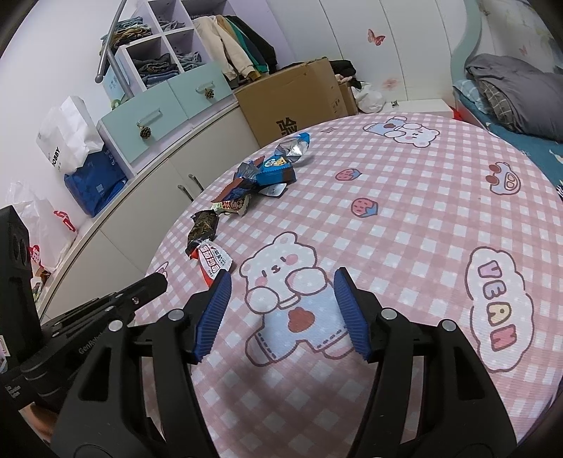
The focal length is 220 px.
Q: Depth reading at the red-and-white wrapper at pixel column 213, row 262? Roughly is fine.
A: roughly 0.22 m
Q: Depth reading at the black wrapper at pixel column 203, row 226? Roughly is fine.
A: roughly 0.28 m
Q: Depth reading at the spot at column 236, row 341? Roughly is fine.
A: roughly 0.15 m
Q: Depth reading at the spot at column 396, row 56? Roughly is fine.
A: roughly 1.00 m
